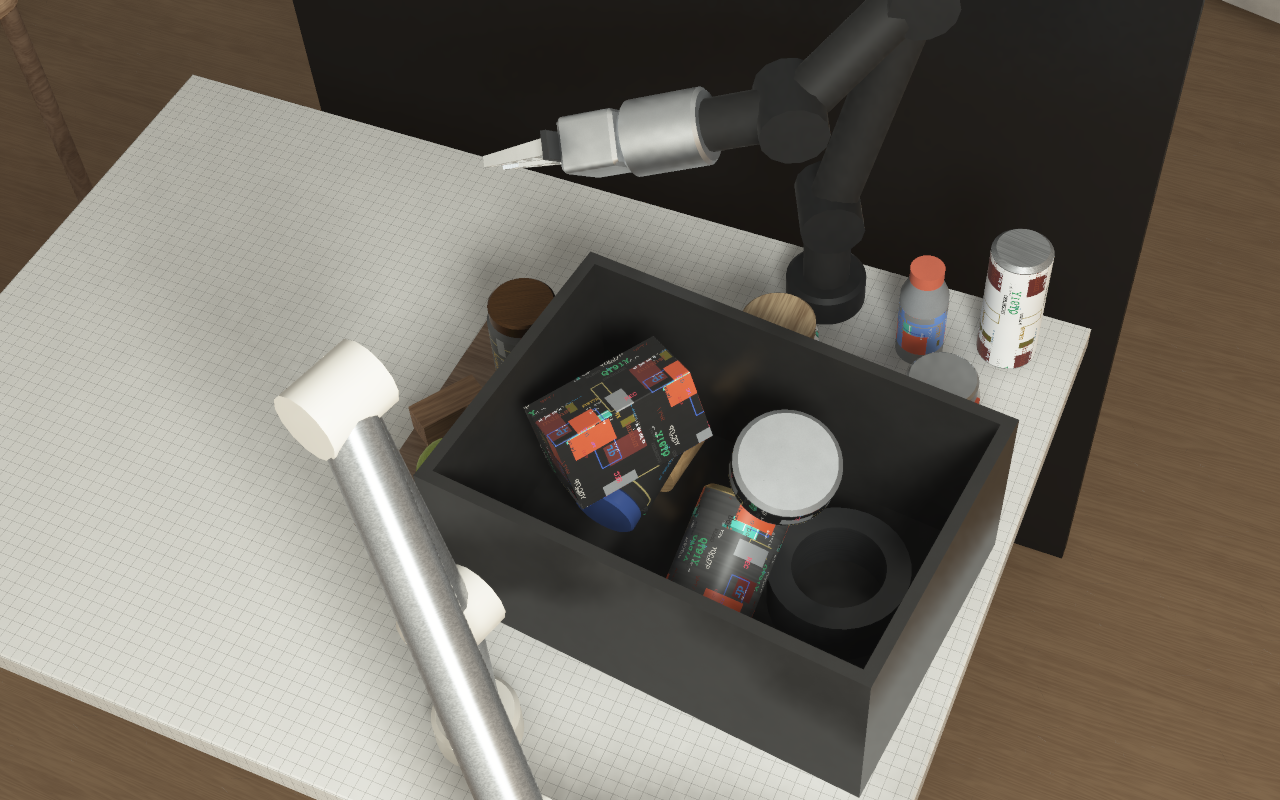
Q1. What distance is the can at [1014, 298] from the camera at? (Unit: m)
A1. 1.48 m

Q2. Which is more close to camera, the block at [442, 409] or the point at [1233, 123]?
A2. The block at [442, 409]

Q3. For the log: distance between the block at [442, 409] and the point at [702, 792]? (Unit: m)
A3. 0.42 m

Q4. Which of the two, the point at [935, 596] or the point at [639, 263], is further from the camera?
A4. The point at [639, 263]

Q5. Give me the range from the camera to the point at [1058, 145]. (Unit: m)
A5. 1.71 m

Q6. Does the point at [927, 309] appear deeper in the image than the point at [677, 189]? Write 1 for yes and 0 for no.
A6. 0

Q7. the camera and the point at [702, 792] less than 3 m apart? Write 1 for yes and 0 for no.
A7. 1

